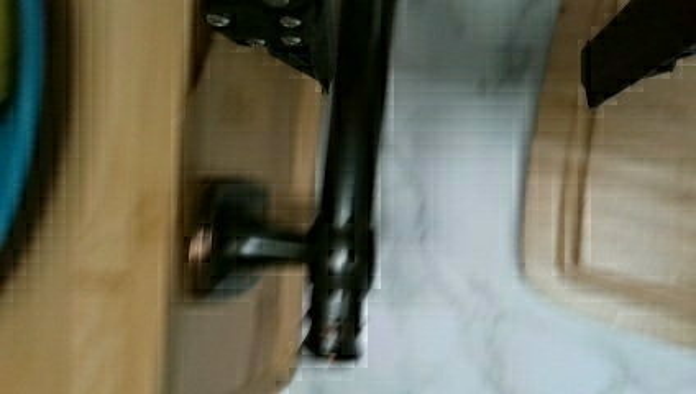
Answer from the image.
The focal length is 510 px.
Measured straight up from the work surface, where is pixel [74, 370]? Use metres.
0.130
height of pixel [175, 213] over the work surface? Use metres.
0.129
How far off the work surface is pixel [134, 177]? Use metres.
0.132
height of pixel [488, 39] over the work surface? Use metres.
0.000
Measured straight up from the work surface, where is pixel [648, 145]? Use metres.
0.018
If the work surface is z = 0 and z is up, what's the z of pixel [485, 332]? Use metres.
0.000
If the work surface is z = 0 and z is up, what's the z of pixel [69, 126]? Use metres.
0.134
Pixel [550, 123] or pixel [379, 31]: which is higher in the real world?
pixel [379, 31]
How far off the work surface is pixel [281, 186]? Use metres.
0.047
